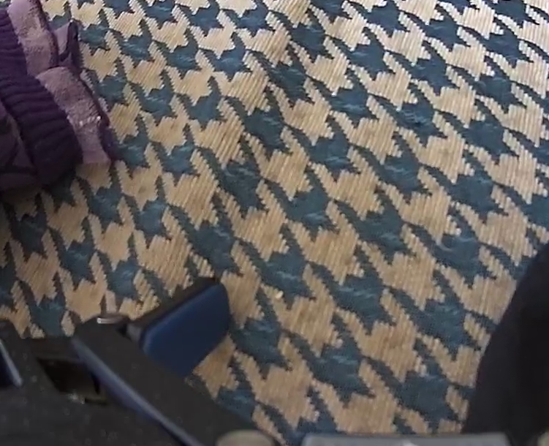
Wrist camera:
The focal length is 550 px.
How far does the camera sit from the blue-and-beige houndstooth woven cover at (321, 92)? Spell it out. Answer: Eight inches.
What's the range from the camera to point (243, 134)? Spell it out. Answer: Seven inches.
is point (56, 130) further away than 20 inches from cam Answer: No.
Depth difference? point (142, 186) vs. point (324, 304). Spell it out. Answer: One inch.
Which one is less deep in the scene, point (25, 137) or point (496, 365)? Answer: Point (496, 365).
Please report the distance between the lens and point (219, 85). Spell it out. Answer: Eight inches.
